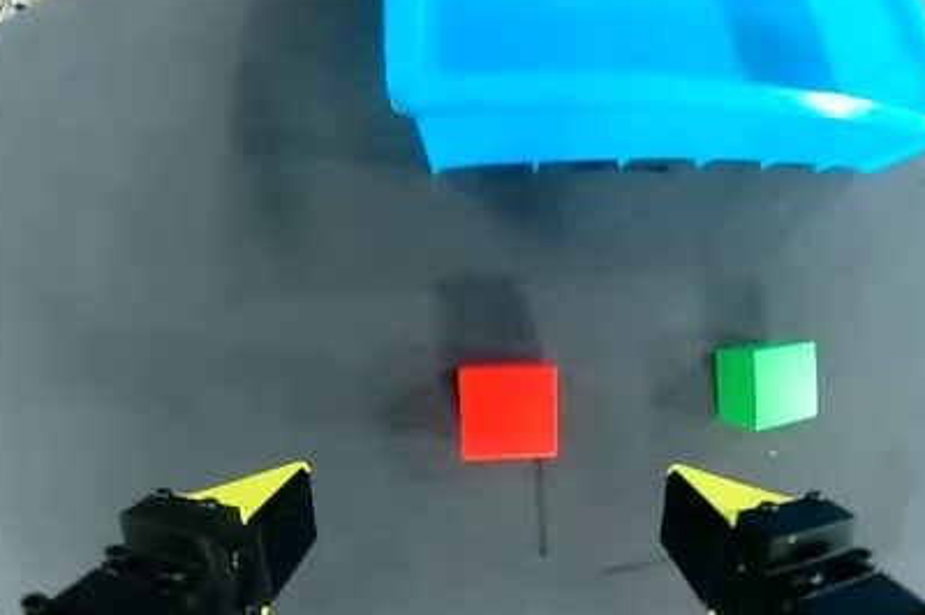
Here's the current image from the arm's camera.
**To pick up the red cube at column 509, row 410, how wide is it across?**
0.031 meters

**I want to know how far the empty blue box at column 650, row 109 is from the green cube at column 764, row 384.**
0.099 meters

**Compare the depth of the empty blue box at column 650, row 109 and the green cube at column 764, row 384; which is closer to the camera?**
The empty blue box

